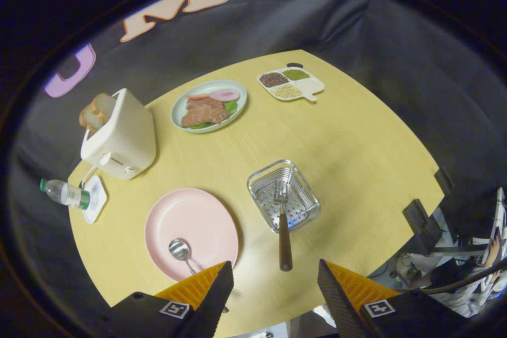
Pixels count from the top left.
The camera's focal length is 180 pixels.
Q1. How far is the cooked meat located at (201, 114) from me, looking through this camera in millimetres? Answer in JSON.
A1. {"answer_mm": 336}

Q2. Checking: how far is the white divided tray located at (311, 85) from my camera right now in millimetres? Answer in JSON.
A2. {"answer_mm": 410}

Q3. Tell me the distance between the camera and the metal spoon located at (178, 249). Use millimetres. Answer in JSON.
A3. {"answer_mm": 286}

